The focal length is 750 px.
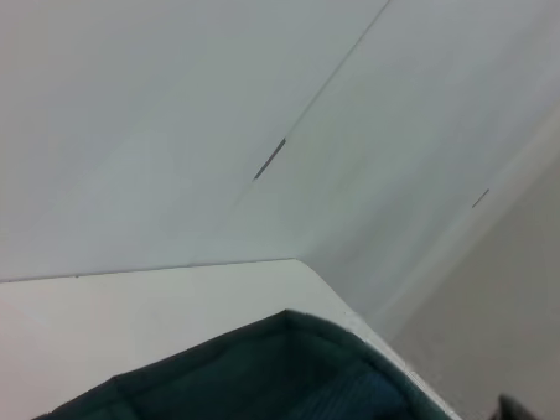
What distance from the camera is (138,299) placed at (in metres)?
0.588

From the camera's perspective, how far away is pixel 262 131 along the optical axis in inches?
23.40

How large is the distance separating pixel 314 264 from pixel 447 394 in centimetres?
98.7

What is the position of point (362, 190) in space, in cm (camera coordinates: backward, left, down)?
(-86.5, -9.5, -2.3)

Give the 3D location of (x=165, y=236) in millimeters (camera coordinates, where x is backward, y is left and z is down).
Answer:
(-606, 92, 21)

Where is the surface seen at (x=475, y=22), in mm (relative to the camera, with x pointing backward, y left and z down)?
(-741, -191, -184)

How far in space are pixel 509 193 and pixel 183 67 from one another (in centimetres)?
121.3

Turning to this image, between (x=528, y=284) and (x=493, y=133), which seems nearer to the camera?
(x=493, y=133)

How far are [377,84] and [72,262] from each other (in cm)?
31.7

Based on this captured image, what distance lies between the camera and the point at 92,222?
1.691ft

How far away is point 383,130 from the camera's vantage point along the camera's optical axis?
2.549 ft

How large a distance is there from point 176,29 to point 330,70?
7.68 inches

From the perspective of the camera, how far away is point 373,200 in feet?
3.025

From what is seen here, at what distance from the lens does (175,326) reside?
0.593 m

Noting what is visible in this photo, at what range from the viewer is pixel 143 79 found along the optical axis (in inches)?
17.46

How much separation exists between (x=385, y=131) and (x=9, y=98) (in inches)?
18.69

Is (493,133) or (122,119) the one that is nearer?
(122,119)

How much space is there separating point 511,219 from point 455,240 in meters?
0.283

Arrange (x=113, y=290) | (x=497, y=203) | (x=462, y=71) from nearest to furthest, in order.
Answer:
(x=113, y=290) < (x=462, y=71) < (x=497, y=203)

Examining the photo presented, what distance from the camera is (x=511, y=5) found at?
0.776 m

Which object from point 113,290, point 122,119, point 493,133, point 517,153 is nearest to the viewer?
point 122,119

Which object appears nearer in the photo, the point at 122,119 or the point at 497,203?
the point at 122,119

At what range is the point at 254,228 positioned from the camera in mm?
726
